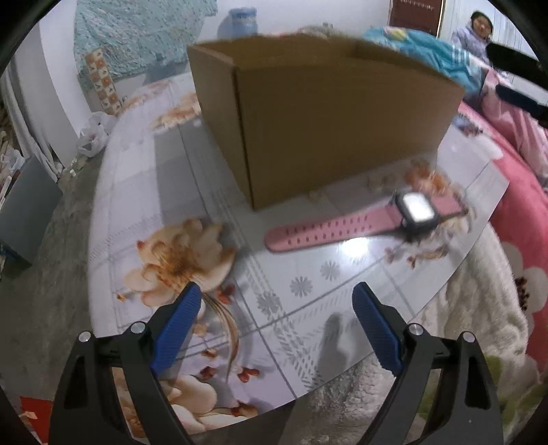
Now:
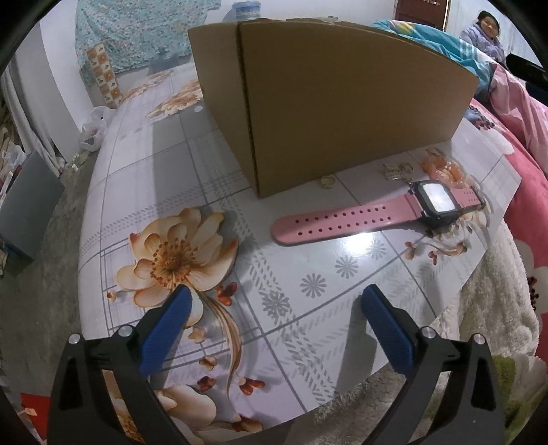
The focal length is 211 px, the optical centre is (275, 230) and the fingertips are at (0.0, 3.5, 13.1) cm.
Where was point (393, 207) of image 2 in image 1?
[374, 218]
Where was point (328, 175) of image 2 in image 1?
[316, 189]
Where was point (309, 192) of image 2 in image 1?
[298, 205]
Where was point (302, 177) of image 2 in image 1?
[292, 192]
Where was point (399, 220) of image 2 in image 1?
[379, 229]
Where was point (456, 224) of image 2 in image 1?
[436, 231]
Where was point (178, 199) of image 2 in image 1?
[181, 210]
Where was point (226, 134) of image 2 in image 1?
[224, 151]
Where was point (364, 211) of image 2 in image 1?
[347, 221]
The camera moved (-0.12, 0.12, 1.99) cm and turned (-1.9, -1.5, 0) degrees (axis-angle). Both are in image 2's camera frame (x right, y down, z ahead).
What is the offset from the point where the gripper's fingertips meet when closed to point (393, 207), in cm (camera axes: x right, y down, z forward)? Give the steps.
In image 1: (374, 218)
Lens distortion: too large to triangulate
Estimated depth ≈ 13.9 cm
Right of the camera ≈ 8.8 cm
Down from the camera ≈ -1.7 cm
From the fingertips = (right, down, depth) - fingertips = (8.8, -1.7, 13.9) - (0.0, 3.5, 13.1) = (8.8, -5.2, 0.8) cm
Between the fingers? no
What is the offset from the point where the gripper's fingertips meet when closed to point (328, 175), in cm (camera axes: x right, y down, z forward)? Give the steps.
In image 1: (316, 189)
Lens distortion: small
With the camera's turn undone = (316, 189) rotated by (1.9, 1.5, 0) degrees = (322, 181)
Shift in x = 322 - 328 = -6 px, too small to triangulate
Estimated depth ≈ 16.1 cm
Right of the camera ≈ 4.3 cm
Down from the camera ≈ -4.5 cm
From the fingertips = (right, down, depth) - fingertips = (4.3, -4.5, 16.1) - (0.0, 3.5, 13.1) = (4.3, -8.0, 3.0) cm
Between the fingers? no
